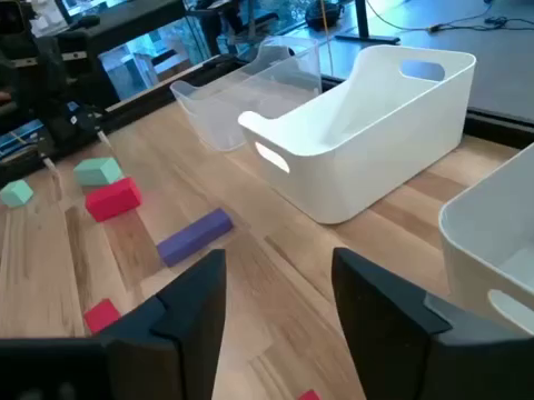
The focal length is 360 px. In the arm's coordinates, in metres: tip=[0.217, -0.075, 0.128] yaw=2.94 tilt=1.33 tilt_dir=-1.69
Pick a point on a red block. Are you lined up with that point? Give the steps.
Red block: at (115, 198)
Going straight down, the gripper lands: below the image
Gap right in the image ≈ -0.220 m
Gap up in the image ≈ 0.282 m
Image right, in the arm's axes = (cos(yaw), sin(yaw)) = (cos(2.94), sin(2.94)) = (-0.980, 0.200)
Image up, in the arm's axes = (-sin(yaw), cos(yaw)) = (-0.200, -0.980)
Move = gap right * image right + gap up * image up = -0.220 * (-0.980, 0.200) + 0.282 * (-0.200, -0.980) = (0.159, -0.320) m
Target = tip + move = (0.217, -0.075) + (0.159, -0.320) = (0.376, -0.395) m
Length of the move = sqrt(0.159^2 + (-0.320)^2) = 0.357 m
Lined up (within 0.02 m)? 0.357 >= 0.02, so no
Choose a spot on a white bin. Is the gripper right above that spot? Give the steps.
White bin: at (345, 148)
Going straight down, the gripper lands: below the image
Gap right in the image ≈ 0.044 m
Gap up in the image ≈ 0.167 m
Image right, in the arm's axes = (cos(yaw), sin(yaw)) = (cos(2.94), sin(2.94)) = (-0.980, 0.200)
Image up, in the arm's axes = (-sin(yaw), cos(yaw)) = (-0.200, -0.980)
Move = gap right * image right + gap up * image up = 0.044 * (-0.980, 0.200) + 0.167 * (-0.200, -0.980) = (-0.077, -0.155) m
Target = tip + move = (0.217, -0.075) + (-0.077, -0.155) = (0.140, -0.230) m
Length of the move = sqrt((-0.077)^2 + (-0.155)^2) = 0.173 m
Lined up (within 0.02 m)? 0.173 >= 0.02, so no
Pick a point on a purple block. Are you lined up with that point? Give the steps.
Purple block: at (211, 227)
Going straight down, the gripper lands: below the image
Gap right in the image ≈ -0.090 m
Gap up in the image ≈ 0.197 m
Image right, in the arm's axes = (cos(yaw), sin(yaw)) = (cos(2.94), sin(2.94)) = (-0.980, 0.200)
Image up, in the arm's axes = (-sin(yaw), cos(yaw)) = (-0.200, -0.980)
Move = gap right * image right + gap up * image up = -0.090 * (-0.980, 0.200) + 0.197 * (-0.200, -0.980) = (0.049, -0.211) m
Target = tip + move = (0.217, -0.075) + (0.049, -0.211) = (0.266, -0.286) m
Length of the move = sqrt(0.049^2 + (-0.211)^2) = 0.217 m
Lined up (within 0.02 m)? 0.217 >= 0.02, so no
